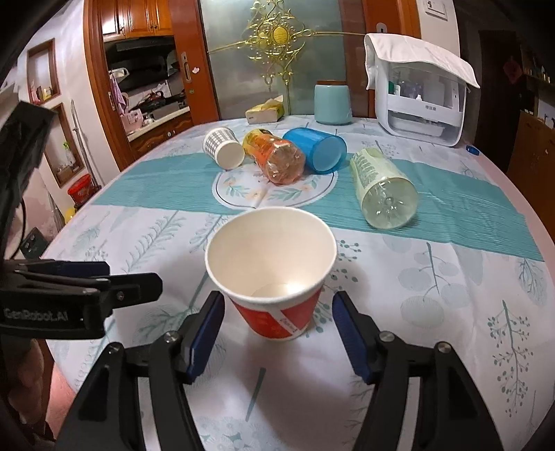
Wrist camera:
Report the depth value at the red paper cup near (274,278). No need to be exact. About 161 millimeters from the camera.
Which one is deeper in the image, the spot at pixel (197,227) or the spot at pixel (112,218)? The spot at pixel (112,218), it's more distant.
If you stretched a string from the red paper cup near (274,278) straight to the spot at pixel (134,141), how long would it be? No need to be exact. It's about 1556 millimeters.
